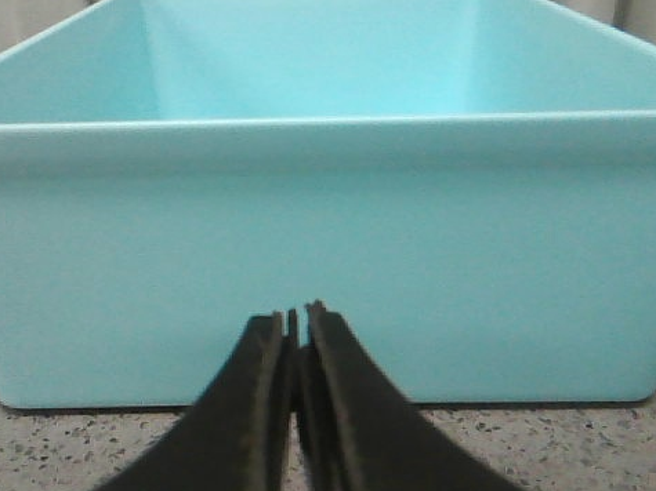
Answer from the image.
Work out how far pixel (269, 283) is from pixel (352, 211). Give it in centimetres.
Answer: roughly 3 centimeters
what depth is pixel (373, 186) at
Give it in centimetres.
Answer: roughly 18 centimeters
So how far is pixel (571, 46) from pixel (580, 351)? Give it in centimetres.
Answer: roughly 16 centimeters
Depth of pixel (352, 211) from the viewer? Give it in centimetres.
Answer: roughly 19 centimeters
